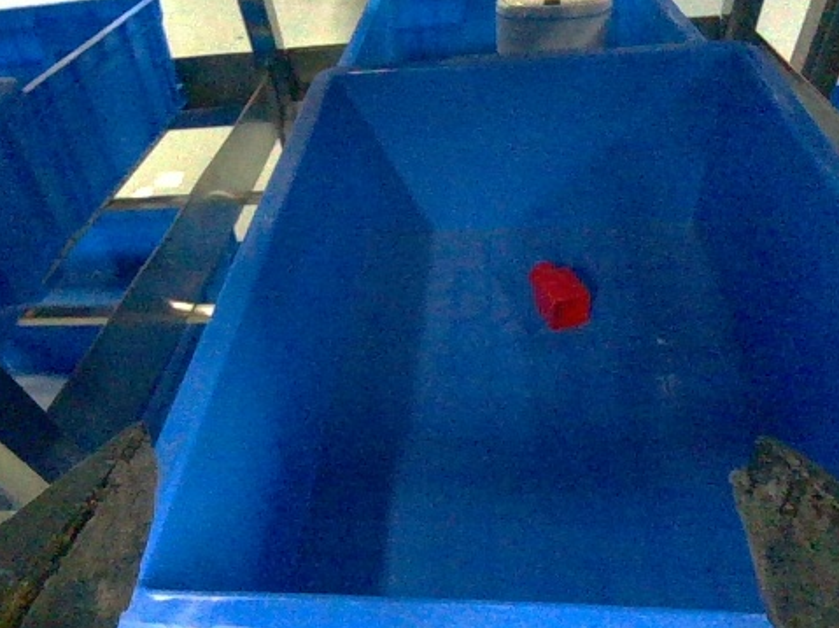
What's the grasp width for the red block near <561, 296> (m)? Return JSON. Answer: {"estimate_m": 0.046}
